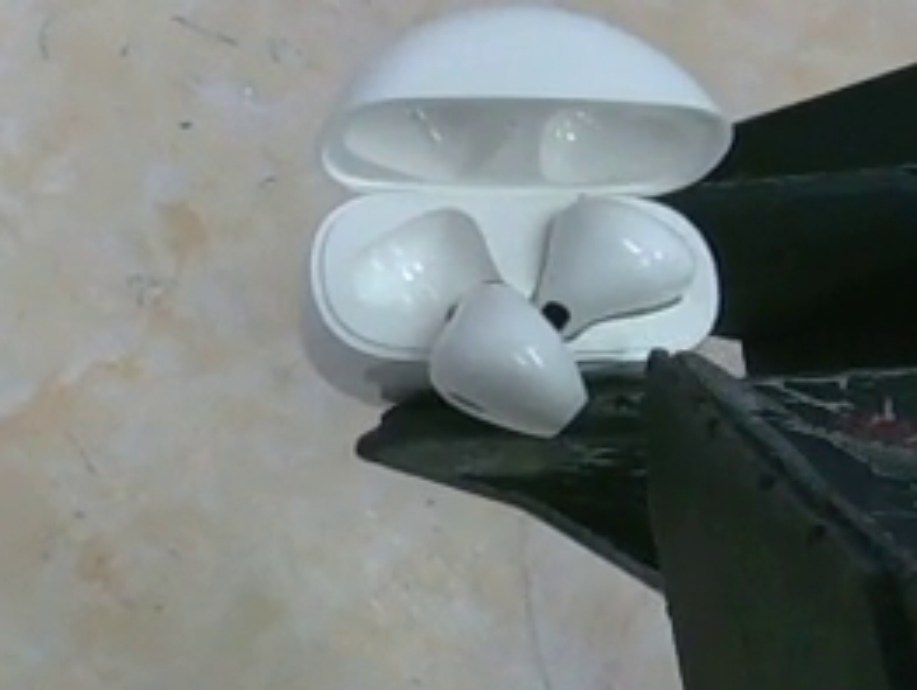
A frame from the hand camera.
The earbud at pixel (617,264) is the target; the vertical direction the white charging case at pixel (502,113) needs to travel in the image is down.
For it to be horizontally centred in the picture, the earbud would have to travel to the left.
